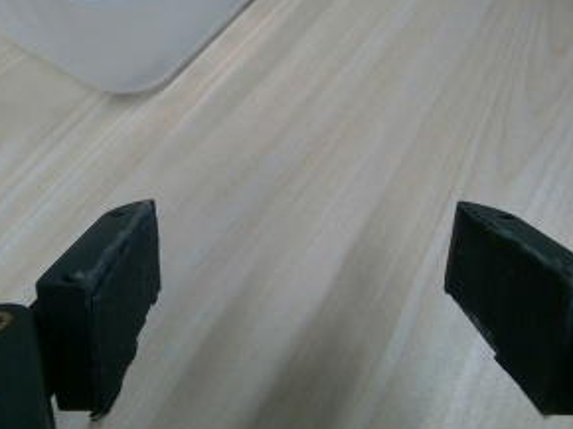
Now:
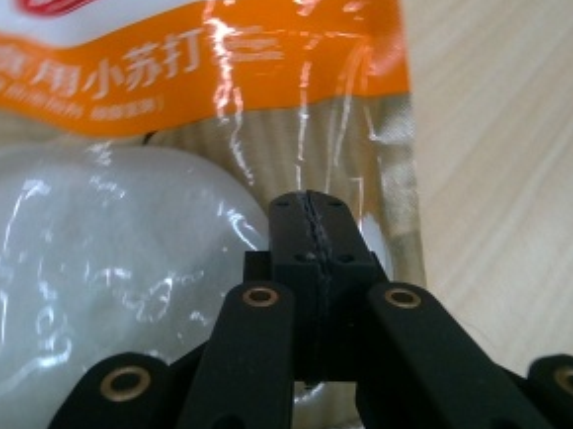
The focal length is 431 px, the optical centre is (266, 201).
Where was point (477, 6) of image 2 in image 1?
[334, 96]
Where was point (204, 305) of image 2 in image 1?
out of view
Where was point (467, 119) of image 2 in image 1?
[334, 228]
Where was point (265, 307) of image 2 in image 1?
on the gripper
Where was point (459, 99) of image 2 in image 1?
[324, 206]
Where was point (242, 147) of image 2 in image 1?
hidden
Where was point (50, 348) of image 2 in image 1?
out of view
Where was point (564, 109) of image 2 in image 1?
[439, 195]
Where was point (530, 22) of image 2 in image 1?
[392, 103]
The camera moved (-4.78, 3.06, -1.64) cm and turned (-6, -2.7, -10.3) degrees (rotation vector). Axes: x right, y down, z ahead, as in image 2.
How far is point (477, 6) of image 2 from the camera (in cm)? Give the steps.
Same point in image 1: (334, 96)
Lens distortion: small
With the camera's turn undone = (334, 96) rotated by (6, 2.7, 10.3) degrees = (380, 62)
Disparity in x = 380 - 477 = -97 px
Pixels from centre = 380 - 266 = 114 px
Depth = (focal length * move right - pixels from centre * move ahead) / disparity = (431 * (-4.78) - 114 * (-1.64)) / (-97) = (-2060.18 - (-186.96)) / (-97) = -1873.22 / (-97) = 19.3 cm
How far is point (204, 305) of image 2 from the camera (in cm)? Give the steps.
Same point in image 1: out of view, so can't triangulate
Depth: about 10.8 cm
